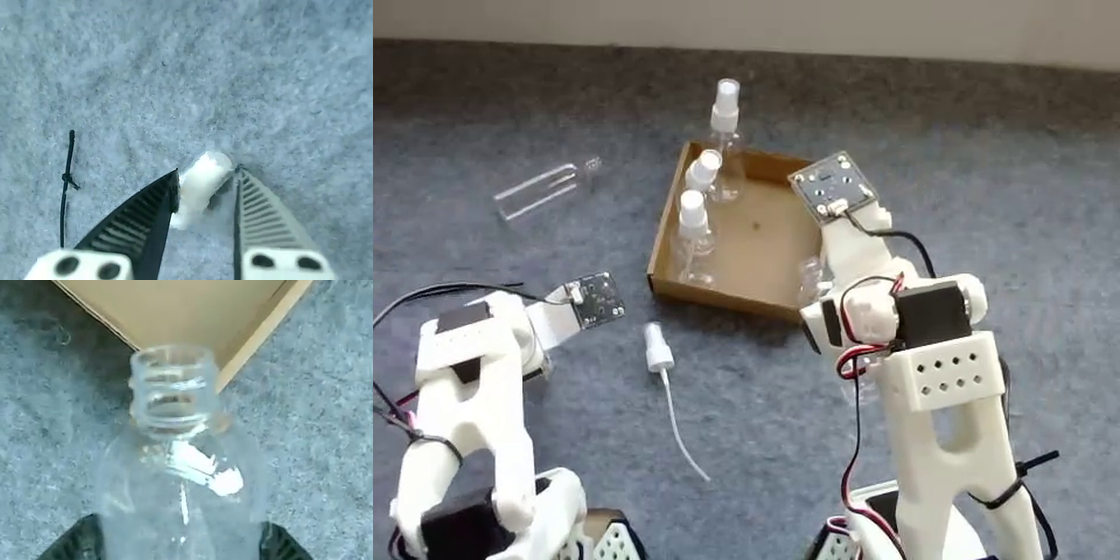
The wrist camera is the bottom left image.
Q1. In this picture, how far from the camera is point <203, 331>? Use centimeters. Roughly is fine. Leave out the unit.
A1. 24

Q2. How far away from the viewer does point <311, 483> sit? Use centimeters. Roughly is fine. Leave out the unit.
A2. 24

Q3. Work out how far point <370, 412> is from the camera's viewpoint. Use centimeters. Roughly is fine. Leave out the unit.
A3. 25

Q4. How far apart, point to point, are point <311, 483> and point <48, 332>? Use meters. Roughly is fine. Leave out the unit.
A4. 0.15

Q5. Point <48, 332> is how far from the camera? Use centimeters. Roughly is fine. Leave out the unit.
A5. 24

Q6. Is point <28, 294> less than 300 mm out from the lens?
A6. yes

